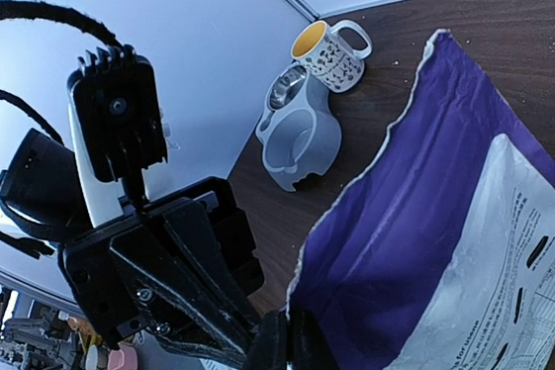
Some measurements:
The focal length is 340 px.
[INFO] side shift to align with the bag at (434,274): 1.7 inches right
[INFO] up/down move to align with the bag (tool frame): 0.7 inches up
